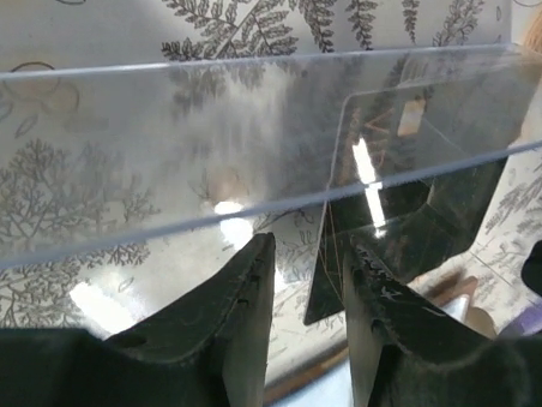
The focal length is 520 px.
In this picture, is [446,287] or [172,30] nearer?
[172,30]

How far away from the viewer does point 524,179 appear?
0.257 m

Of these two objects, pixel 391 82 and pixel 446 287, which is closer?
pixel 391 82

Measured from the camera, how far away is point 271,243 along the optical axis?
5.37 inches

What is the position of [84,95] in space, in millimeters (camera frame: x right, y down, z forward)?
(-43, -25, 122)

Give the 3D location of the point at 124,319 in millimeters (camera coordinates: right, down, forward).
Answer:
(-46, 36, 168)

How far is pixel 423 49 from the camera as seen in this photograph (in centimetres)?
16.5

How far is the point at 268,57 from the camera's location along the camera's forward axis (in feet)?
0.459

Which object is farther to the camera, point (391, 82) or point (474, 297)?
point (474, 297)

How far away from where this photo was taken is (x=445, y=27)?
16.8cm

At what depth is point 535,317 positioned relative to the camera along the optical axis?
383mm

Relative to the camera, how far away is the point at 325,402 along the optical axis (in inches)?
10.08

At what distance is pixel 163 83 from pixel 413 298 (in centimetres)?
7.9

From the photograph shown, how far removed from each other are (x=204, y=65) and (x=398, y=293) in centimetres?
7.5

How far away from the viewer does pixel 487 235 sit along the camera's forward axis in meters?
0.270

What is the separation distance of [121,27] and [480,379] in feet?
0.354

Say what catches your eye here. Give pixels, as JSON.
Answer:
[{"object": "cards", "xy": [414, 209]}]
